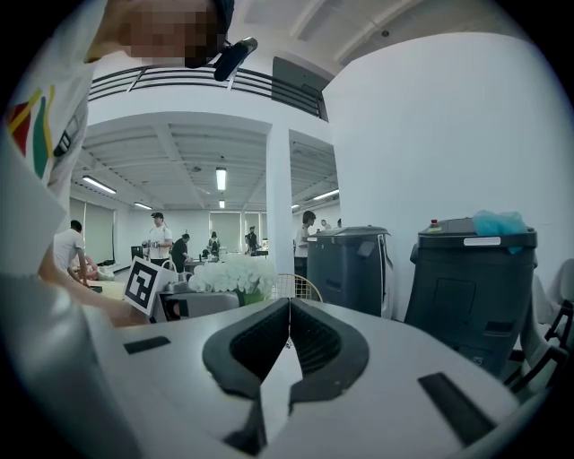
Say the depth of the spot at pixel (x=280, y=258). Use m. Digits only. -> 1.35
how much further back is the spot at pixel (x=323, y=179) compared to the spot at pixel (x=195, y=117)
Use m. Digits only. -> 2.79
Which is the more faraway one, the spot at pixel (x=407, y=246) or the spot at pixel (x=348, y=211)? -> spot at pixel (x=348, y=211)
